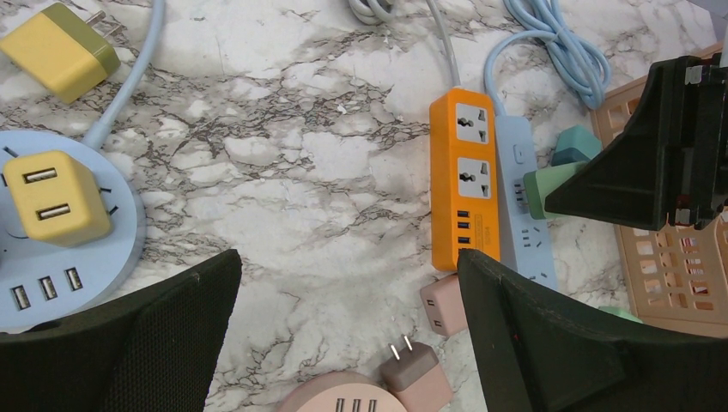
The round blue power strip's position minus the fingertip position, in camera axes x right, y down, z forward, units of centimeters: what is it?
(-15.1, 1.5, 5.9)
Find the displacement vector from the gripper fingertips to the teal plug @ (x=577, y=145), in centimeters, with components along the camera axes, x right, y down, z forward.
(22.4, -8.6, 23.3)
